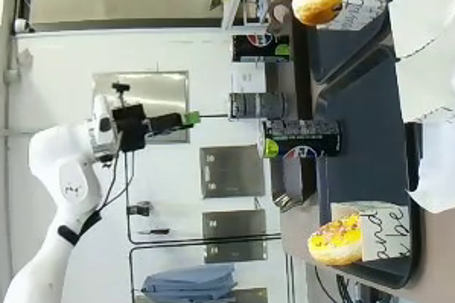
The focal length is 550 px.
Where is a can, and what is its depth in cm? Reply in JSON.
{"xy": [280, 137], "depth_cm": 75.3}
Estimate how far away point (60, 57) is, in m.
3.612
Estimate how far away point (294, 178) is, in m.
1.070
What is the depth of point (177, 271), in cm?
374.4
